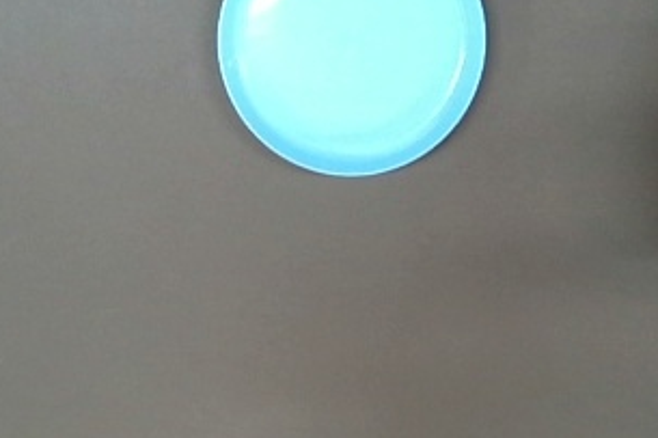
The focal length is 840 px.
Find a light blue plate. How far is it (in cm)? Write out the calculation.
Location: (352, 16)
Opposite edges: (218, 39), (484, 39)
Apparent size = 484 - 218 = 266 px
Physical size ≈ 18.4 cm
Distance = focal length · physical size / apparent size = 840 · 18.4 / 266 = 58.1 cm
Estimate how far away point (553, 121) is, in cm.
60.2
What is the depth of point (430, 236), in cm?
62.2
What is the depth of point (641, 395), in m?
0.642
